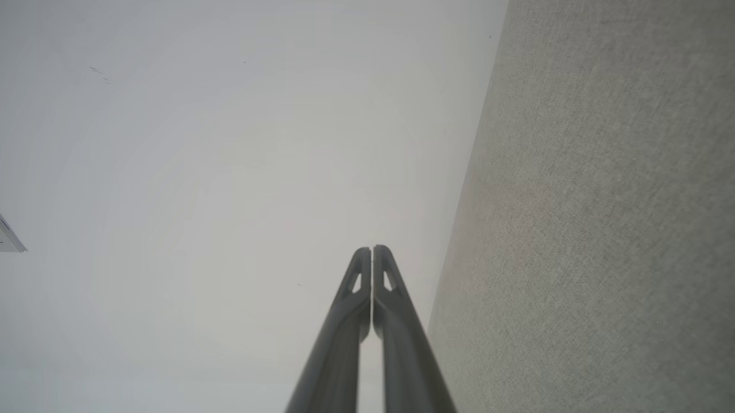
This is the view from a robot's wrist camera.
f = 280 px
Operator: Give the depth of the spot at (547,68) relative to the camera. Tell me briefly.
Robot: In this image, the depth of the spot at (547,68) is roughly 20.9 cm.
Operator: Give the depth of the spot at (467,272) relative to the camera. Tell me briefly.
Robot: In this image, the depth of the spot at (467,272) is roughly 34.8 cm.
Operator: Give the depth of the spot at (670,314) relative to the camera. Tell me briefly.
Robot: In this image, the depth of the spot at (670,314) is roughly 11.7 cm.
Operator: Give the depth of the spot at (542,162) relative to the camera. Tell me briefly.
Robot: In this image, the depth of the spot at (542,162) is roughly 20.9 cm.
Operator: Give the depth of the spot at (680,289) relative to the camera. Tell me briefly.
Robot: In this image, the depth of the spot at (680,289) is roughly 11.3 cm.
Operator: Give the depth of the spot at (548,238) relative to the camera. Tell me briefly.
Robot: In this image, the depth of the spot at (548,238) is roughly 19.6 cm.
